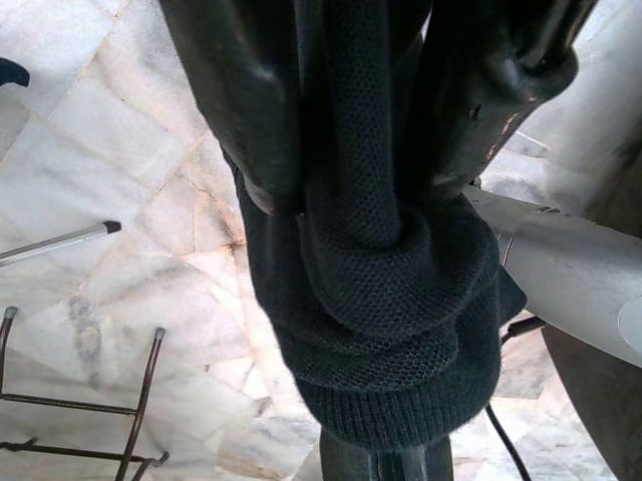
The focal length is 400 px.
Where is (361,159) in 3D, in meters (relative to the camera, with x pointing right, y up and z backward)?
(0.006, 0.013, -0.061)

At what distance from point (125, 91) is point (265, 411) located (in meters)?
1.050

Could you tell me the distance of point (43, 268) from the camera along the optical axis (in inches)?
39.54

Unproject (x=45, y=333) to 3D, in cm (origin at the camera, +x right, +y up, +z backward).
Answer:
(-78.3, -24.7, -112.2)

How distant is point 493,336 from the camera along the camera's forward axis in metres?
0.096

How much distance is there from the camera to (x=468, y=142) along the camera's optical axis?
0.069 meters

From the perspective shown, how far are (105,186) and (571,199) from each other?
109.3cm

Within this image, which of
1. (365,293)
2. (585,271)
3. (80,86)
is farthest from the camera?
(80,86)

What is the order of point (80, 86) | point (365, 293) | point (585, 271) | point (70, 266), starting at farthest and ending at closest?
point (70, 266), point (80, 86), point (585, 271), point (365, 293)

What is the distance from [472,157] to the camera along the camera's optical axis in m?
0.071

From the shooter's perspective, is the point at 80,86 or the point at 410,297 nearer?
the point at 410,297

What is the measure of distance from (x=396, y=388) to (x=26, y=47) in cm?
99.4

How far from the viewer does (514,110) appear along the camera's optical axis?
0.204ft

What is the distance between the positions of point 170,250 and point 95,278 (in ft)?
0.717

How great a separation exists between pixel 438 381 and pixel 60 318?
4.181 ft

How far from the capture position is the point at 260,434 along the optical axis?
1419mm

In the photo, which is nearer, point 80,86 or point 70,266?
point 80,86

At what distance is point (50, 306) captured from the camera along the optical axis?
3.512 feet

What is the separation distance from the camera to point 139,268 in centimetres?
102.3

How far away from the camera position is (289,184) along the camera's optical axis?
0.072 m

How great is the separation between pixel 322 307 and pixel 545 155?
0.994 m

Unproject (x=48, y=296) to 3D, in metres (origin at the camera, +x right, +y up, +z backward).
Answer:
(-0.726, -0.134, -1.052)

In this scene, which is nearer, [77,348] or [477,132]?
[477,132]
